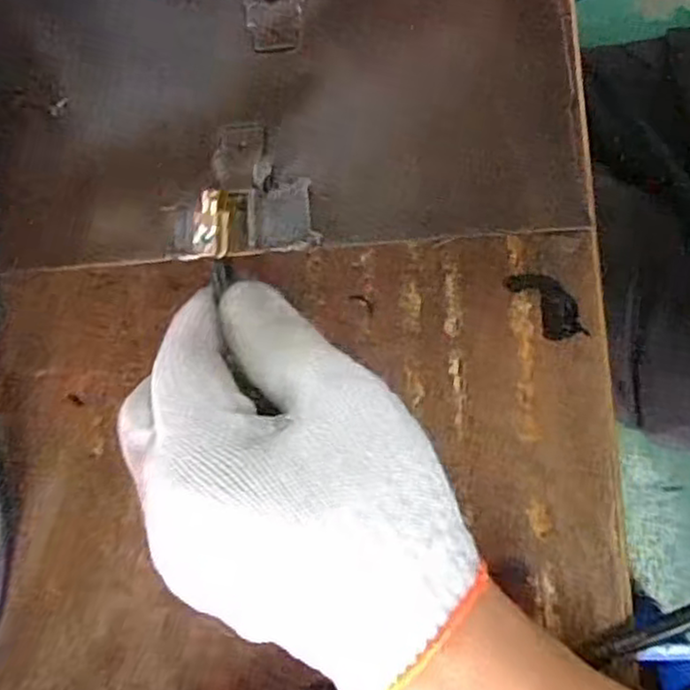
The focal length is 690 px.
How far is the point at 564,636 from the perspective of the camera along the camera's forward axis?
1.063 ft

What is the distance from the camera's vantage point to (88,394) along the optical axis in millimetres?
362

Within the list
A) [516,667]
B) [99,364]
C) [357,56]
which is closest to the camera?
[516,667]

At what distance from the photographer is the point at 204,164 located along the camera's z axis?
13.42 inches

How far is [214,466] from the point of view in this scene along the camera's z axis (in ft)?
0.760

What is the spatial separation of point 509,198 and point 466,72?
2.61 inches

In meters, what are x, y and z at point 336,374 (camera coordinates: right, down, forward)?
(-0.002, 0.007, 0.246)

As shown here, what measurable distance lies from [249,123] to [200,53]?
0.048 metres

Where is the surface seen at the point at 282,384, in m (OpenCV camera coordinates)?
(-0.020, 0.010, 0.252)

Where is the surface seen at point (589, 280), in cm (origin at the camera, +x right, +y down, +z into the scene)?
(11.7, -3.2, 32.2)

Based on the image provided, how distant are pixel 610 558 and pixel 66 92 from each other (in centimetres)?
34.3

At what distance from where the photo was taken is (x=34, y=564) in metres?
0.367

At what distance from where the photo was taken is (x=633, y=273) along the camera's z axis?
41.7 cm

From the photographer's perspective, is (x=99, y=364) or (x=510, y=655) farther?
(x=99, y=364)

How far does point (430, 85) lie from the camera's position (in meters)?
0.319

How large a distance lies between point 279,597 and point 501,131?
0.699 ft

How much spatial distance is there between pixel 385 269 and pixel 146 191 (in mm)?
123

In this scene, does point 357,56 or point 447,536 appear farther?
point 357,56

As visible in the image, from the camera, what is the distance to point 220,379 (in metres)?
0.253

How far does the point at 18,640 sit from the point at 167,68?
26.9 centimetres

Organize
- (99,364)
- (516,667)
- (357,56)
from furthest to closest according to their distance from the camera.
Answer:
(99,364)
(357,56)
(516,667)

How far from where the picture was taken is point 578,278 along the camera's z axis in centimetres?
32.3
